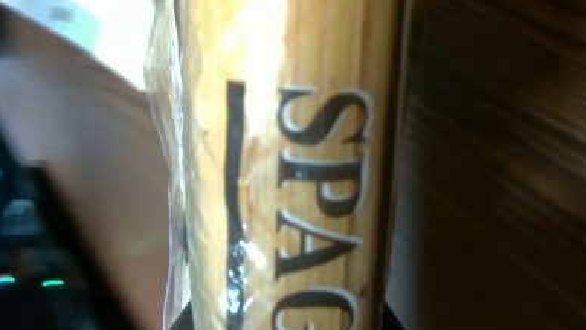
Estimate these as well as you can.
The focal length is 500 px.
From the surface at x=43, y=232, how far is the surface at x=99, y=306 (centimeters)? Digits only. 9.2
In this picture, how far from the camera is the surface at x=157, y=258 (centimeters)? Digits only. 30.8
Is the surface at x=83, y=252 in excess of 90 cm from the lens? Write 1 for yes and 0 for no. 0
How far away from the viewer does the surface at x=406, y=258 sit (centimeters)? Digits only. 15.2
